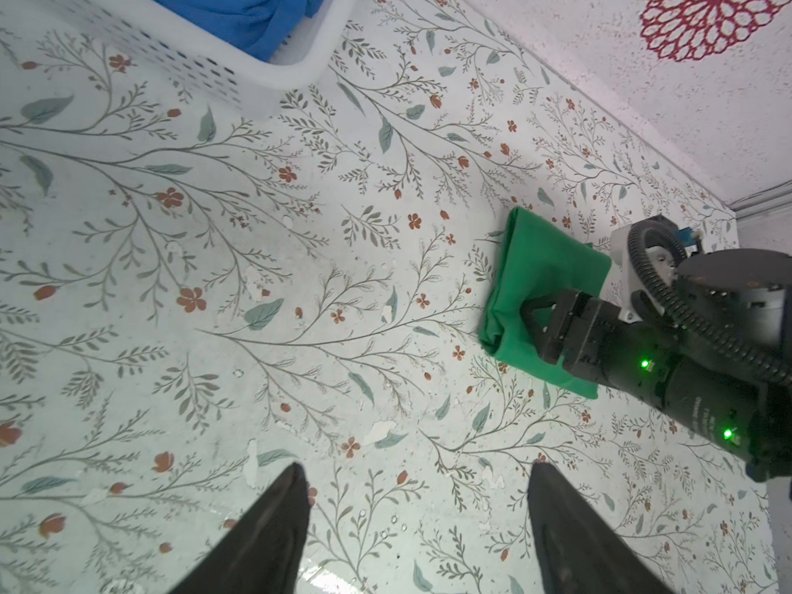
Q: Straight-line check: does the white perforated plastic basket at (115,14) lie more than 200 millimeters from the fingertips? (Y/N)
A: Y
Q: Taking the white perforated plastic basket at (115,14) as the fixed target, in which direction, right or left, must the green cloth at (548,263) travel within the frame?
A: left
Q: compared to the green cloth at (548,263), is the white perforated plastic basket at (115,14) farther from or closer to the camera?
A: closer
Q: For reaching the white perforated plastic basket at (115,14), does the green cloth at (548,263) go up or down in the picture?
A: up
